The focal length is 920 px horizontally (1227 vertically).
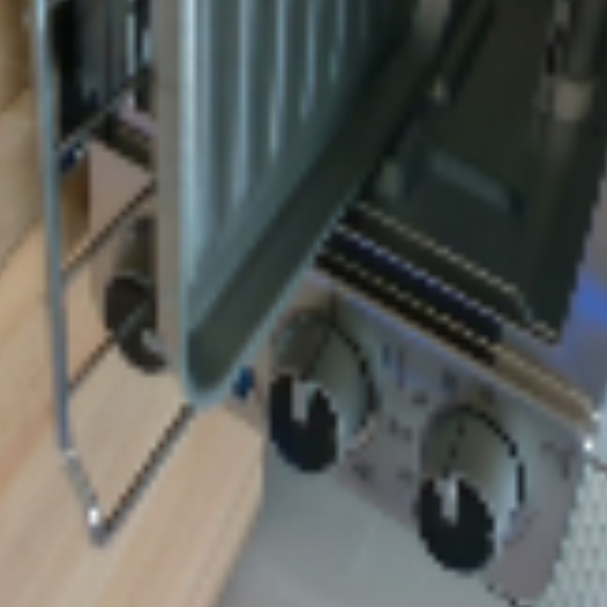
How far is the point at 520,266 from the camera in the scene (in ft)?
1.066

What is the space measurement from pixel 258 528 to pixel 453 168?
467 mm

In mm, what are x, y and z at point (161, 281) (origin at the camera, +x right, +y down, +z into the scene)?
(-35, -4, 231)

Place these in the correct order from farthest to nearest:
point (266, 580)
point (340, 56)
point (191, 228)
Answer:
1. point (266, 580)
2. point (340, 56)
3. point (191, 228)

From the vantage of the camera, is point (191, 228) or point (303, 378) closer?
point (191, 228)

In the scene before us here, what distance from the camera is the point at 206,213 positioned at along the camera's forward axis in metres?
0.248

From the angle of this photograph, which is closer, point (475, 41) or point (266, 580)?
point (475, 41)

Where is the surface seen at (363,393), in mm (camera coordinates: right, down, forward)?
(22, 24, 331)

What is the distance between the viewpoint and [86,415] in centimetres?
44.6

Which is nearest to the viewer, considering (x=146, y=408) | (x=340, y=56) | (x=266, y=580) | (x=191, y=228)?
(x=191, y=228)

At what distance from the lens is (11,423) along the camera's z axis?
1.270 ft

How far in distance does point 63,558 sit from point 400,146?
23.2 cm

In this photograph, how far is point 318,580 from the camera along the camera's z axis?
75.3 cm

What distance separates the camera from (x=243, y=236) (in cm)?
27.7

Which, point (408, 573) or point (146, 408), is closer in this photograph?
point (146, 408)

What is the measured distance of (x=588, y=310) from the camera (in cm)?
29.3

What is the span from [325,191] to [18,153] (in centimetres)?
11.7

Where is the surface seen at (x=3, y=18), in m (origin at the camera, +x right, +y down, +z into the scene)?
(-0.102, -0.073, 0.322)

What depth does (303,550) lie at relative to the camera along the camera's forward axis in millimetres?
769

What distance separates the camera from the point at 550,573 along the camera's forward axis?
0.329m

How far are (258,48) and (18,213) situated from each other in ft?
0.467

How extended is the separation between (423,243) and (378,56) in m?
0.059
